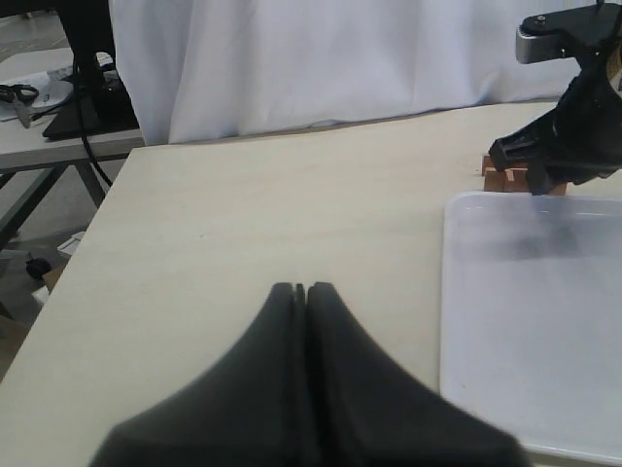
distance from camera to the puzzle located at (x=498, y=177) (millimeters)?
Approximately 478 mm.
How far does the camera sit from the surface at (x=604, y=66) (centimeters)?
Approximately 29.7 cm.
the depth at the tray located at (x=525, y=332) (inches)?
Approximately 13.1 in.
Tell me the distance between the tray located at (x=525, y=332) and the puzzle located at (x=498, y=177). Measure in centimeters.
Approximately 19.0 cm.
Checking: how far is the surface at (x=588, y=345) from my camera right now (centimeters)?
Approximately 31.8 cm.
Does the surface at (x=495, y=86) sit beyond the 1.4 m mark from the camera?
No.
